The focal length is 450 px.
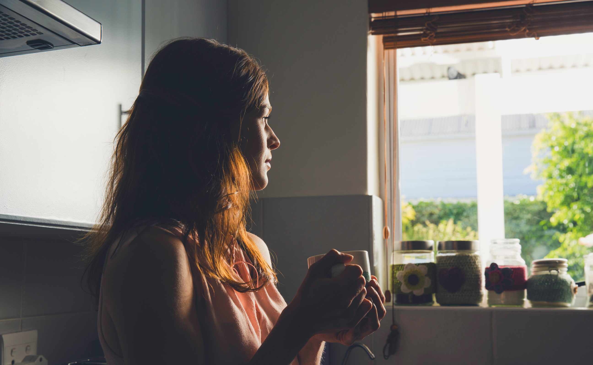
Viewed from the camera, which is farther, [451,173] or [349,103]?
[451,173]

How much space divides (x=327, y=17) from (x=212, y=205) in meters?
1.08

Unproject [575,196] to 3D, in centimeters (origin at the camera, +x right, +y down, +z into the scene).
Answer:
(98, 5, 160)

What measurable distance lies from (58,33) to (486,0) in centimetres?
133

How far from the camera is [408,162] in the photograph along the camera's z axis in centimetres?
170

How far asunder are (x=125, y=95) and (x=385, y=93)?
0.97m

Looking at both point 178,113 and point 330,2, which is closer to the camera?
point 178,113

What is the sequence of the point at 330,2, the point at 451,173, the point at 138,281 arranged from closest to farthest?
the point at 138,281 → the point at 330,2 → the point at 451,173

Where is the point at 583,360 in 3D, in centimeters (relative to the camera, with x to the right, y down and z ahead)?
(80, 50, 126)

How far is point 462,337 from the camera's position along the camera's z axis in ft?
4.38

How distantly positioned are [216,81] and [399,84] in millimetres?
1195

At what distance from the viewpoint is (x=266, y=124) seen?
0.78 m

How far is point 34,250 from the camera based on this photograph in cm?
118

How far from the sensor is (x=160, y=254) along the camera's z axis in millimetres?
546

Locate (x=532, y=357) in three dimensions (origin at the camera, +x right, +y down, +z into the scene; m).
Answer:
(0.67, 0.50, 1.28)

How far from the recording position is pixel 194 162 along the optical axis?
26.1 inches

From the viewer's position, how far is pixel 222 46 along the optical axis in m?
0.71

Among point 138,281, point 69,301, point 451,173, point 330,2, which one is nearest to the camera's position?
point 138,281

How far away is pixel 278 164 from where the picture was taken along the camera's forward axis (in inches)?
60.4

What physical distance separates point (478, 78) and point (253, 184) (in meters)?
1.23

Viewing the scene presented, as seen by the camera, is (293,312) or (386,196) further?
(386,196)

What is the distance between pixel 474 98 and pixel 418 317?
2.70ft

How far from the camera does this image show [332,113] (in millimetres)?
1504
